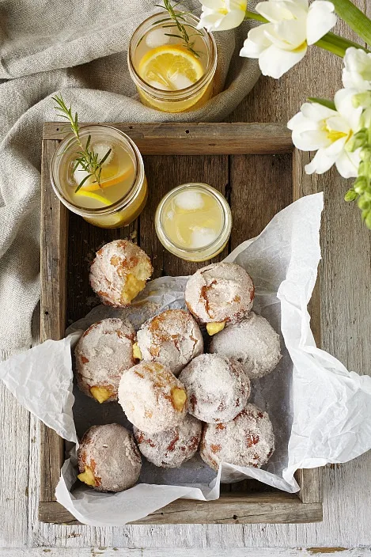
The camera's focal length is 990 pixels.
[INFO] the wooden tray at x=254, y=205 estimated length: 353 millimeters
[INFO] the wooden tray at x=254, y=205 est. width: 246 millimeters
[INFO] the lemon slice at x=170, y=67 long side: 56 millimeters
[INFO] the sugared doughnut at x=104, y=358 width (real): 70 millimeters
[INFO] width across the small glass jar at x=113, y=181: 79 millimeters
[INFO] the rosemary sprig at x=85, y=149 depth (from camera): 836 millimeters
